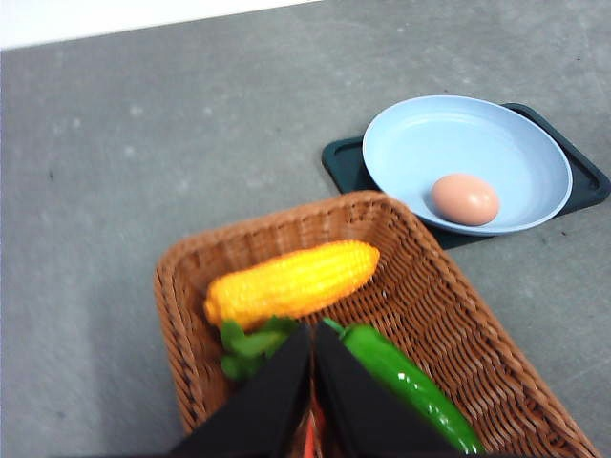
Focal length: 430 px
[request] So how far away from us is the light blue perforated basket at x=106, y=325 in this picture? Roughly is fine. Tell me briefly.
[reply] I can't find the light blue perforated basket in this picture.
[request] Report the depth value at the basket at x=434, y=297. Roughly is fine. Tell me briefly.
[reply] The basket at x=434, y=297 sits about 12 inches away.
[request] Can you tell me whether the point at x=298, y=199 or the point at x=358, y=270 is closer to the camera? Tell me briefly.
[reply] The closer one is the point at x=358, y=270.
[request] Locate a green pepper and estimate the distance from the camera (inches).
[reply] x=401, y=377, 11 inches
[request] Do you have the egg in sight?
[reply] yes
